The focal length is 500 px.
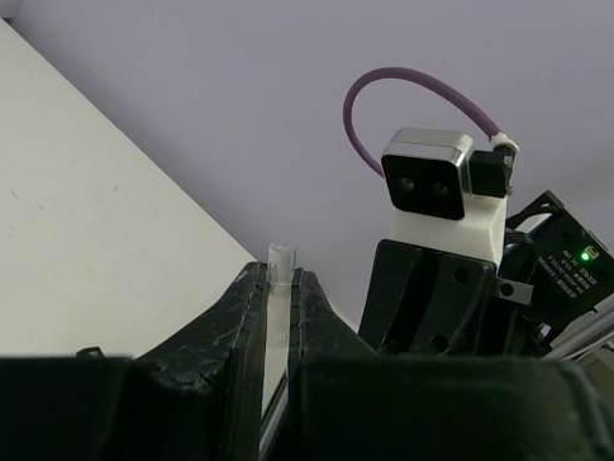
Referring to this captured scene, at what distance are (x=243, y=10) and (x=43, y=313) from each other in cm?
50.1

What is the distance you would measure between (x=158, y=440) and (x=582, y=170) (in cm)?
74.7

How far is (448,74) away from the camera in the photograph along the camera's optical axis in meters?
0.680

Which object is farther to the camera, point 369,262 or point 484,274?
point 369,262

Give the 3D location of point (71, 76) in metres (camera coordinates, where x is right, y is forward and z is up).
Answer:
(-0.394, 0.818, 0.257)

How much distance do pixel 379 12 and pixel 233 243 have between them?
40.0 cm

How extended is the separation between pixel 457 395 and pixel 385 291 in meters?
0.213

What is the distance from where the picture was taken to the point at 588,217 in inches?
27.12

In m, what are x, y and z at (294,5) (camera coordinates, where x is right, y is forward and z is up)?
(-0.018, 0.702, 0.320)

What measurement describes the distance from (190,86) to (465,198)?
0.627 m

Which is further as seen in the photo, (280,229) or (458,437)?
(280,229)

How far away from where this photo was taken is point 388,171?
254mm

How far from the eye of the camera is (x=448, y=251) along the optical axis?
251 millimetres

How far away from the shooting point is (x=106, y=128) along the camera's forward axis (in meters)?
0.762

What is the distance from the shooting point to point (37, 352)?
0.430 meters

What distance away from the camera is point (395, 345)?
0.238 m

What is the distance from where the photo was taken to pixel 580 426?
33mm

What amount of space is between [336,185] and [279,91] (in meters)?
0.165

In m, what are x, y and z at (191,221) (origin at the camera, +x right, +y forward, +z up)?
(-0.173, 0.745, 0.014)

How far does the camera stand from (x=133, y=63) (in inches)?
30.93

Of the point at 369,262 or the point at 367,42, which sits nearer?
the point at 367,42

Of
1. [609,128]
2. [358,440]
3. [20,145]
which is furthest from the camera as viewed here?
[609,128]

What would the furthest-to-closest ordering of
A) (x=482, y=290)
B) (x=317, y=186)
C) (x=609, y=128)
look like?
1. (x=317, y=186)
2. (x=609, y=128)
3. (x=482, y=290)
